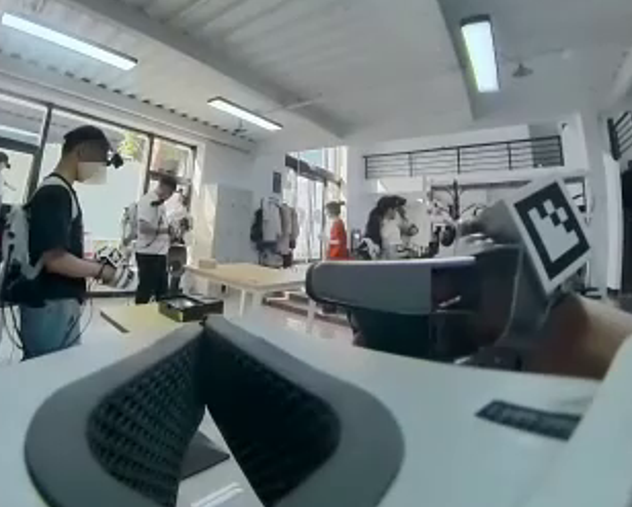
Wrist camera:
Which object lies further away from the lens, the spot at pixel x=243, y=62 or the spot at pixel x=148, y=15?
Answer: spot at pixel x=243, y=62
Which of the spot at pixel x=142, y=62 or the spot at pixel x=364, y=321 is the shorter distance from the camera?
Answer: spot at pixel x=364, y=321
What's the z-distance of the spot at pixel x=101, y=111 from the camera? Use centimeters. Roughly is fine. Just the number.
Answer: 313
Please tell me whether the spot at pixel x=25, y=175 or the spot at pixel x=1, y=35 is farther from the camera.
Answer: spot at pixel x=25, y=175
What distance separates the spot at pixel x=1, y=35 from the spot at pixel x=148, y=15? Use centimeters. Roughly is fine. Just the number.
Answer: 177
